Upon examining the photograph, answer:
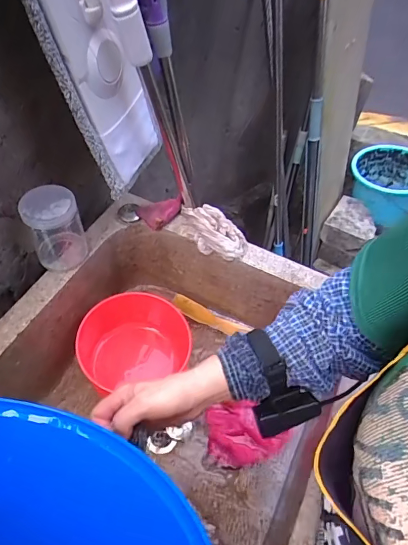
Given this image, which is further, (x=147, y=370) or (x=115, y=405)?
(x=147, y=370)

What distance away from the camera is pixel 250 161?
4.751ft

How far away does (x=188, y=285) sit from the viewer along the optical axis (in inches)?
33.86

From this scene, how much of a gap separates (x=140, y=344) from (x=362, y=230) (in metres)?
1.046

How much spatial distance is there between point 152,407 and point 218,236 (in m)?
0.390

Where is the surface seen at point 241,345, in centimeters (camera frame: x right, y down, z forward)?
(4.0, 7.8, 43.3)

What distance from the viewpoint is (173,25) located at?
0.931 m

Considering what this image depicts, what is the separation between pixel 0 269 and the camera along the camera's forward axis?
638 mm

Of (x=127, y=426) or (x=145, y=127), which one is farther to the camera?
(x=145, y=127)

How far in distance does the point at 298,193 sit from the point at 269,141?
47.4 cm

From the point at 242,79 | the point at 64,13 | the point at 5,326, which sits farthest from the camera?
the point at 242,79

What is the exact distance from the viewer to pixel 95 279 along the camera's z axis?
0.770m

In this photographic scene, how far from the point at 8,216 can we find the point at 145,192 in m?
0.460

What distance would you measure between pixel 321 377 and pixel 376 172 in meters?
1.608

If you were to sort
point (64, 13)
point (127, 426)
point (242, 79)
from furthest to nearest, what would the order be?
point (242, 79) → point (64, 13) → point (127, 426)

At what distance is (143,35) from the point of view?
51.9cm

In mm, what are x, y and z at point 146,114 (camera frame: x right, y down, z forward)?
(-94, -257, 653)

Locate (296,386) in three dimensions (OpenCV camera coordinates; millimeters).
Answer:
(99, 123, 437)

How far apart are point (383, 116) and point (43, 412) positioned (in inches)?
95.60

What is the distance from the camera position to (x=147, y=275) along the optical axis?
0.875 metres

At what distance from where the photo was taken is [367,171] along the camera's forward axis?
5.850ft

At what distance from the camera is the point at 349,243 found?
1608 millimetres
